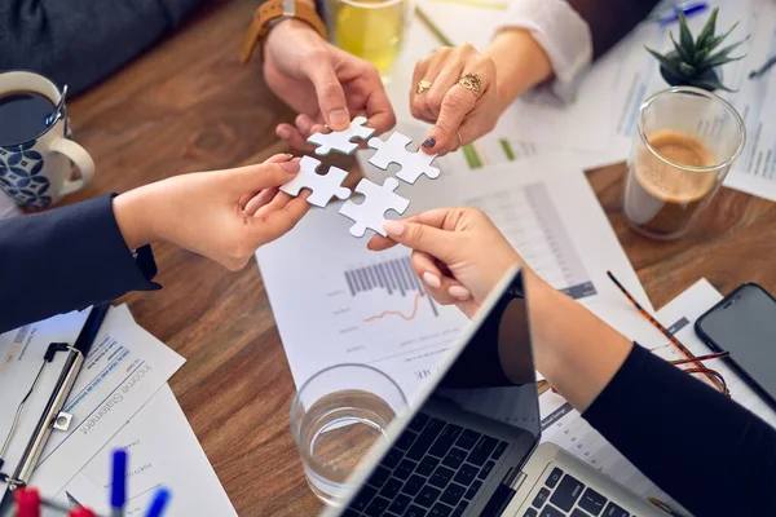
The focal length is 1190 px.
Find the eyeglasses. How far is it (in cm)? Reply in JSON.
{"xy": [682, 348], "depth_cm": 76.5}
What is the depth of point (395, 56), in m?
0.889
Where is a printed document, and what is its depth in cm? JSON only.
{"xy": [388, 292], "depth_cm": 78.6}
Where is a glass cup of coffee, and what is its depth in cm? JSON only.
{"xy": [679, 159], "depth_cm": 80.8}
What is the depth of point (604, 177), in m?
0.846
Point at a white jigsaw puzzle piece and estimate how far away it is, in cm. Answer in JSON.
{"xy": [374, 206], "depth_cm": 72.4}
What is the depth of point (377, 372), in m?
0.730
